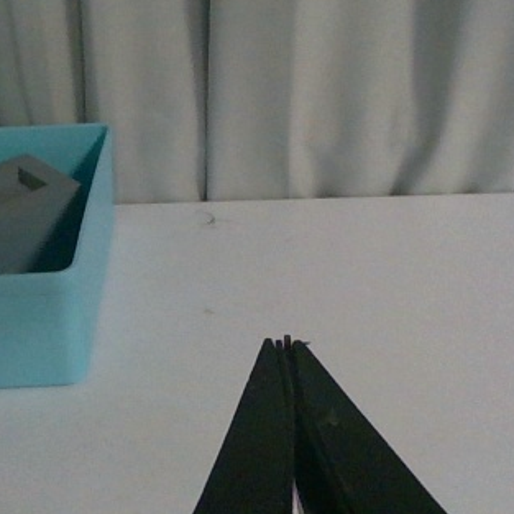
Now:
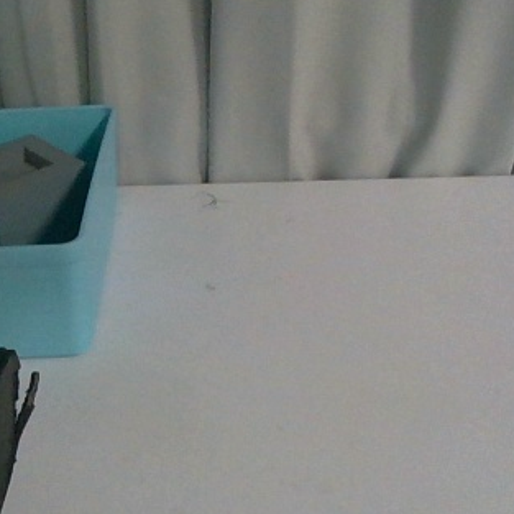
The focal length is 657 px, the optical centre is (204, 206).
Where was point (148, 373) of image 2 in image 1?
[145, 403]
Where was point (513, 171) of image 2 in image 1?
out of view
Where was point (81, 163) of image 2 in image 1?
[76, 183]
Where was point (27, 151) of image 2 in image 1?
[21, 171]
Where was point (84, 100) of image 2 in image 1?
[80, 117]
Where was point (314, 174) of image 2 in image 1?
[314, 192]
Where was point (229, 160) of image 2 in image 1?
[227, 177]
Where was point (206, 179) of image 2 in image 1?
[204, 197]
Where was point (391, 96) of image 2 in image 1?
[393, 112]
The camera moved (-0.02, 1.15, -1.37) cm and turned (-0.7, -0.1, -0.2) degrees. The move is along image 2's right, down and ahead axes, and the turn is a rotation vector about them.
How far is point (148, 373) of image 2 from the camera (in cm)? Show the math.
In image 1: (145, 403)
Lens distortion: small
Without the rotation = (145, 403) rotated by (0.7, 0.1, 0.2) degrees = (146, 394)
Shift in y = 394 - 373 = 21 px
Pixels from centre = 394 - 206 = 188 px
Depth = (focal length * move down - pixels from centre * move ahead) / shift = (657 * 1.15 - 188 * (-1.37)) / 21 = (755.55 - (-257.56)) / 21 = 1013.11 / 21 = 48.2 cm
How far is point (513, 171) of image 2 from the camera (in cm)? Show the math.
In image 1: out of view, so can't triangulate
Depth: about 73.1 cm
